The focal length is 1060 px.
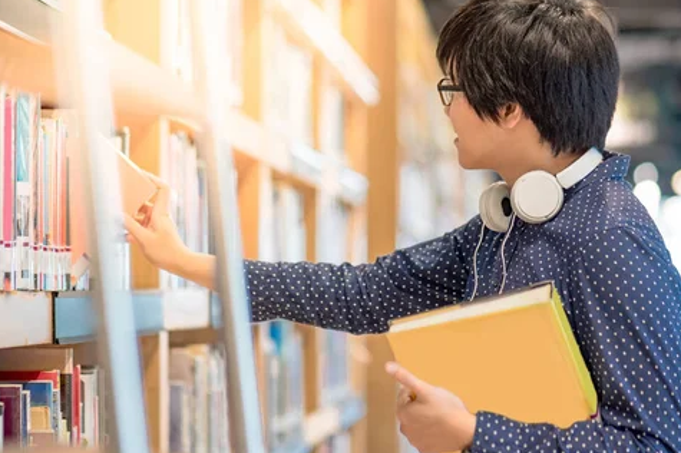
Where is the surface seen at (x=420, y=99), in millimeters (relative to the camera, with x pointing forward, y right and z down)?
(5756, 438, -692)

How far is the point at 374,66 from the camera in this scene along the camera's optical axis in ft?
14.9

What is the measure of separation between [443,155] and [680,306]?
5633 millimetres

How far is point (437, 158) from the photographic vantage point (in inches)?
257

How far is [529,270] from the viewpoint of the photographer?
4.74ft

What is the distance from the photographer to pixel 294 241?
10.1ft

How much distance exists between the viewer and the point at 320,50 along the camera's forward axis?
11.0 feet

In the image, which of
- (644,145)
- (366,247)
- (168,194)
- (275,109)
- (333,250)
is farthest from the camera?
(644,145)

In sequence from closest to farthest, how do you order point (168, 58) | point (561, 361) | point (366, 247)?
point (561, 361) < point (168, 58) < point (366, 247)

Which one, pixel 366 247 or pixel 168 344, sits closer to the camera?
pixel 168 344

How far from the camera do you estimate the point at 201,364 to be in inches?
87.8

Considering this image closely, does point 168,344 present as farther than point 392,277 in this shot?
Yes

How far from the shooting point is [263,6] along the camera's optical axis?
269cm

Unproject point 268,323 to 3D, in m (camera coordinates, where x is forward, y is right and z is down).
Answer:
(2.88, -0.20, 0.26)

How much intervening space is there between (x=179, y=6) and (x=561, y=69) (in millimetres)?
839

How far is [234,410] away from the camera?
115 centimetres

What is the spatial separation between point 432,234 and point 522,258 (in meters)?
4.64

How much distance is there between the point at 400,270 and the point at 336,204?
6.92 feet

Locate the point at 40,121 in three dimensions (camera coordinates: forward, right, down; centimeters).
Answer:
(146, -41, -14)

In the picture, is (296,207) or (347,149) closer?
(296,207)

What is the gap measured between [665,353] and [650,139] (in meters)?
10.9

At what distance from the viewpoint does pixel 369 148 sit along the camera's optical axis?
14.5ft

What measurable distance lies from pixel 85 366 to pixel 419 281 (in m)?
0.55
